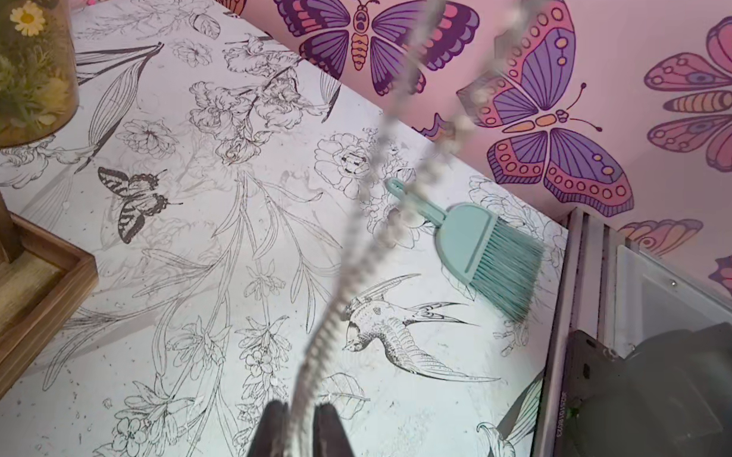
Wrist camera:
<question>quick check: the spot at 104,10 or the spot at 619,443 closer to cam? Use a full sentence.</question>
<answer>Of the two, the spot at 104,10 and the spot at 619,443, the one nearest the camera is the spot at 619,443.</answer>
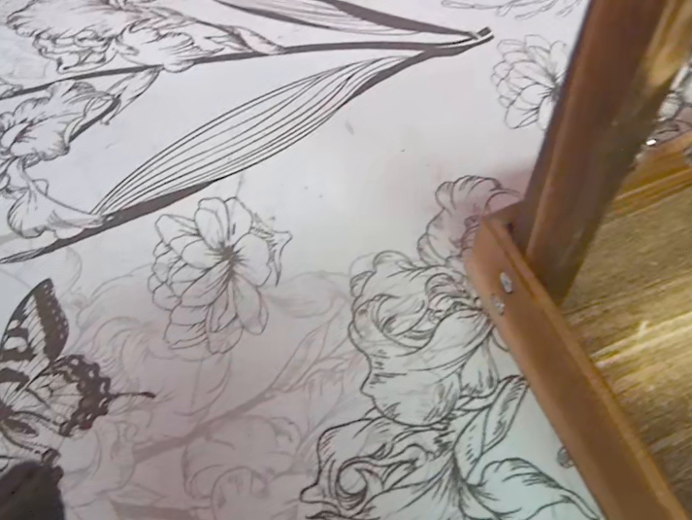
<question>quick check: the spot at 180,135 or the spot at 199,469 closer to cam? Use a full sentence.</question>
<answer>Of the two, the spot at 180,135 and the spot at 199,469, the one nearest the camera is the spot at 199,469.</answer>
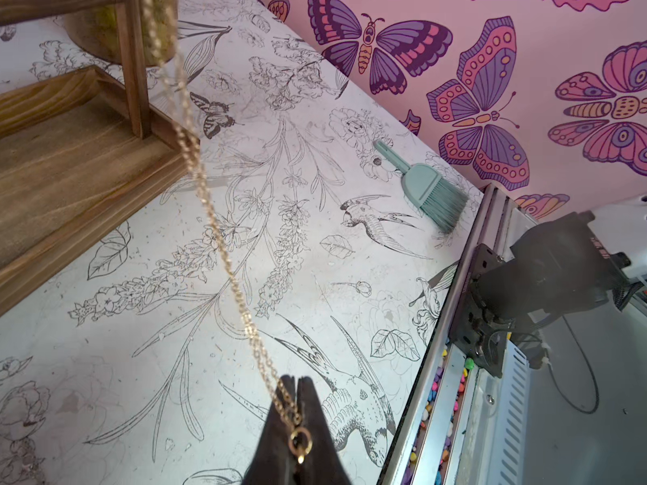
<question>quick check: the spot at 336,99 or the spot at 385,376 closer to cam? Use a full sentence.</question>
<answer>Of the two, the spot at 336,99 and the spot at 385,376, the one nearest the camera is the spot at 385,376.</answer>
